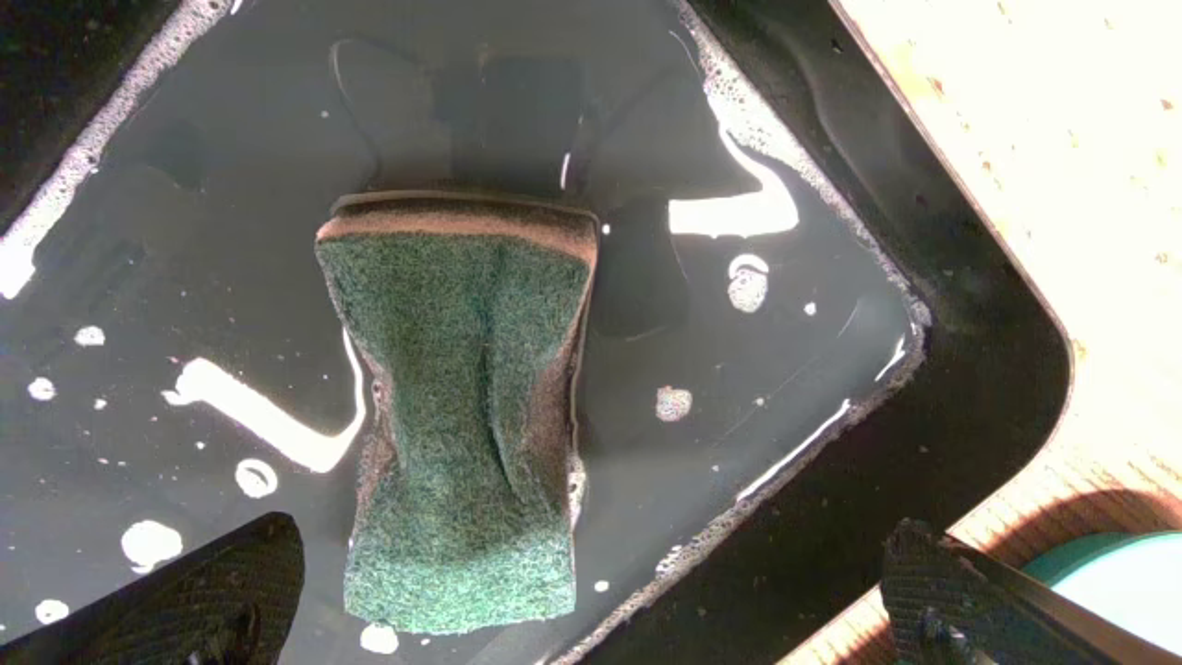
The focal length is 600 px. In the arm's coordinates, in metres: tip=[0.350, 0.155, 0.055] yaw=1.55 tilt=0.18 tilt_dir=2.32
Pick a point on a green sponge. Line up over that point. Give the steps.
Green sponge: pixel (464, 407)
Going straight down, the gripper lands at: (567, 431)
Offset right in the picture ≈ -0.020 m
Offset up in the picture ≈ 0.011 m
Picture right, in the arm's axes = (cos(yaw), sin(yaw)) = (cos(1.55), sin(1.55)) = (0.021, 1.000)
Picture up, in the arm's axes = (-sin(yaw), cos(yaw)) = (-1.000, 0.021)
Move = offset right × picture right + offset up × picture up = -0.020 × (0.021, 1.000) + 0.011 × (-1.000, 0.021) = (-0.011, -0.020) m
Goal = tip + move = (0.350, 0.155) + (-0.011, -0.020) = (0.339, 0.135) m
Distance to move = √((-0.011)² + (-0.020)²) = 0.023 m
Already lined up (within 0.02 m)? 0.023 ≥ 0.02, so no
